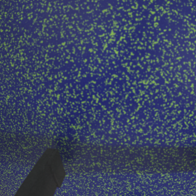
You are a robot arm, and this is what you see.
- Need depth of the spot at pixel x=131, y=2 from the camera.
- ~0.070 m
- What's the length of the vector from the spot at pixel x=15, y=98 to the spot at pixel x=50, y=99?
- ~0.029 m
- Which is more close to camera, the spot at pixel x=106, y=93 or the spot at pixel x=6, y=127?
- the spot at pixel x=106, y=93
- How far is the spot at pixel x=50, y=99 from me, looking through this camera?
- ~0.098 m
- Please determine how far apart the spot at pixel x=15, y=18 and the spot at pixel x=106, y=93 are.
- ~0.074 m
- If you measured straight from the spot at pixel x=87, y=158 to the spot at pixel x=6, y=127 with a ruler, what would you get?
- ~0.070 m
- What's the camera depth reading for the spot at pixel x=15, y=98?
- ~0.104 m
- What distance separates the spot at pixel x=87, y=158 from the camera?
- ~0.108 m
